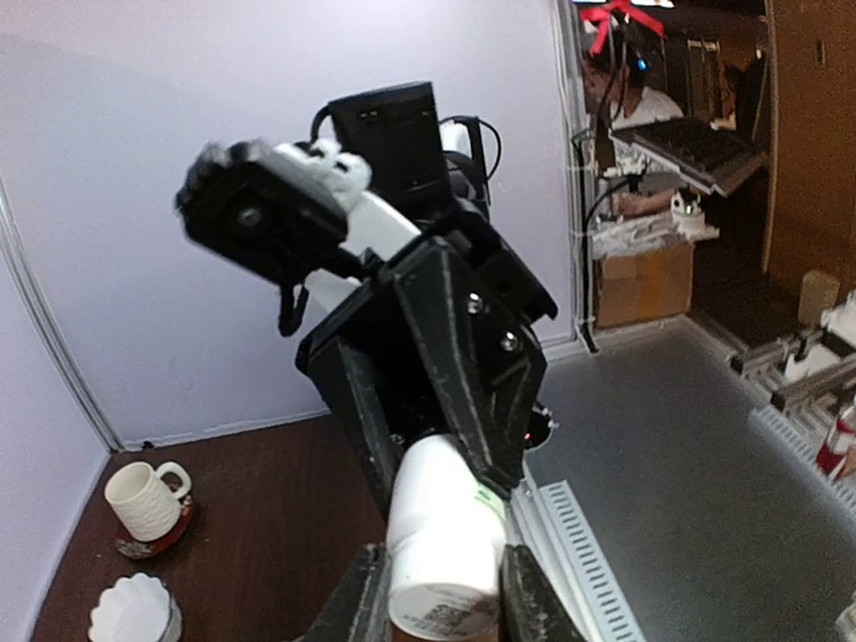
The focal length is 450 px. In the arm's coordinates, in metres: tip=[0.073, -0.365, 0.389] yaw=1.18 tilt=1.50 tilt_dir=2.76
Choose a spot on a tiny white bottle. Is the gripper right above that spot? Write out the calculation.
Tiny white bottle: at (447, 538)
Going straight down, the gripper lands at: (445, 567)
Error right in the image: about 0.001 m
Error up in the image: about 0.002 m
Image right, in the arm's axes = (cos(yaw), sin(yaw)) = (cos(1.18), sin(1.18)) = (0.381, 0.925)
Image up, in the arm's axes = (-sin(yaw), cos(yaw)) = (-0.925, 0.381)
Move = error right * image right + error up * image up = 0.001 * (0.381, 0.925) + 0.002 * (-0.925, 0.381) = (-0.001, 0.002) m
Target = tip + move = (0.073, -0.365) + (-0.001, 0.002) = (0.072, -0.363) m
Length of the move = sqrt((-0.001)^2 + 0.002^2) = 0.002 m
Lined up (within 0.02 m)? 0.002 < 0.02, so yes
